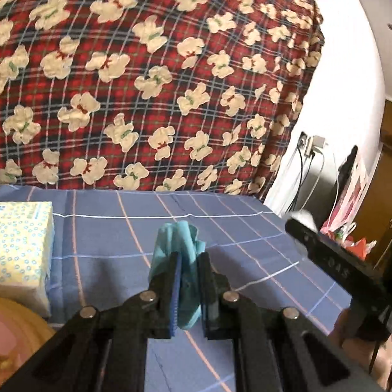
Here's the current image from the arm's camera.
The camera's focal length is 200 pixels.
How far does the camera sit from the crumpled teal cloth seen at column 177, row 239? Answer in a sentence. Answer: The estimated depth of the crumpled teal cloth seen at column 177, row 239 from the camera is 12.4 cm.
Is the surface at column 224, row 175 farther from the camera than the blue checked bedsheet seen at column 105, row 234, or is it the other way around? Answer in a sentence. Answer: From the camera's viewpoint, the farther of the surface at column 224, row 175 and the blue checked bedsheet seen at column 105, row 234 is the surface at column 224, row 175.
Checking: how far is the surface at column 281, row 251 from my camera right now? Answer in a sentence. Answer: In camera coordinates, the surface at column 281, row 251 has a depth of 37.2 cm.
If I'm looking through this camera, how far away is the surface at column 224, row 111? Answer in a sentence. Answer: The surface at column 224, row 111 is at a depth of 44.3 cm.
Is distance camera to the surface at column 164, row 305 smaller than 15 cm? True or false? Answer: True
Estimate the distance between the camera and the surface at column 146, row 158. Answer in a sentence. Answer: The distance between the lens and the surface at column 146, row 158 is 40.9 cm.
camera to the surface at column 96, row 229 distance pls
Answer in a sentence. Answer: The range from the camera to the surface at column 96, row 229 is 25.9 cm.
Next, the distance between the blue checked bedsheet seen at column 105, row 234 and the surface at column 96, row 229. Answer in a sentence. Answer: Measured point to point, the blue checked bedsheet seen at column 105, row 234 and the surface at column 96, row 229 are 1.8 cm apart.
